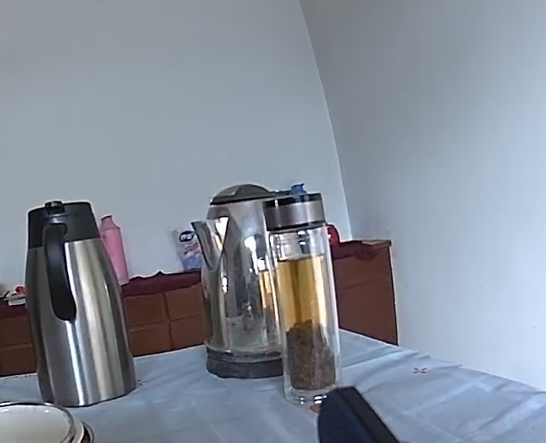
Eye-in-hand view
Kindly provide the distance between the spot at pixel (x=188, y=138) and the spot at pixel (x=163, y=338). Answer in feet. Roughly is fine. Leave out the unit.
4
Please report the distance between the lens and the spot at pixel (x=331, y=189). Answer in feet. Roughly is fine. Leave out the unit.
10
The spot at pixel (x=188, y=138) and the spot at pixel (x=163, y=338): which one is nearer to the camera?
spot at pixel (x=163, y=338)
Find the distance between the spot at pixel (x=225, y=214) and the camera. Answer in feet. Roughly is fine. Leave out the unit.
2
